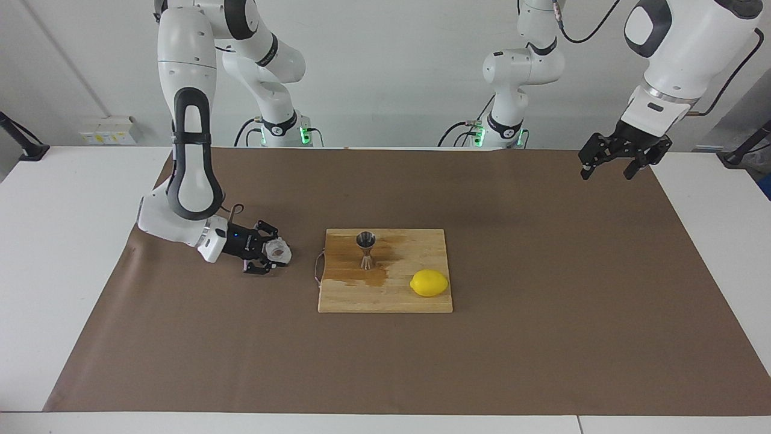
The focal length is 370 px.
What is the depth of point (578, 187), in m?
1.153
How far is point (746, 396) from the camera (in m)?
0.815
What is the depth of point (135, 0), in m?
1.439
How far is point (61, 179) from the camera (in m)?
1.146
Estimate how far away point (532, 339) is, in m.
0.877
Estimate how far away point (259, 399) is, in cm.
79.1
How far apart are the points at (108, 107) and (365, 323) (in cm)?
180.6
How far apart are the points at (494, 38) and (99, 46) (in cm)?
170.2
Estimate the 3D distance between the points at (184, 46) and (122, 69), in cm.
129.5
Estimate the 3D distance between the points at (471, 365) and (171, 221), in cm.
73.4
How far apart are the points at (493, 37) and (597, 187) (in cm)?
83.1
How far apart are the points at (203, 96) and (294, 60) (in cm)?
43.6
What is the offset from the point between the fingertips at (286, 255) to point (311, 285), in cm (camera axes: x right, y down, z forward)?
7.8, 7.1, -4.6
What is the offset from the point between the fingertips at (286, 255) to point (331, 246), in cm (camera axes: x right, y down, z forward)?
12.1, -2.4, 0.4
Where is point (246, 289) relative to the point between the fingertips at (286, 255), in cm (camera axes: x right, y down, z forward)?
-8.6, 8.0, -5.7
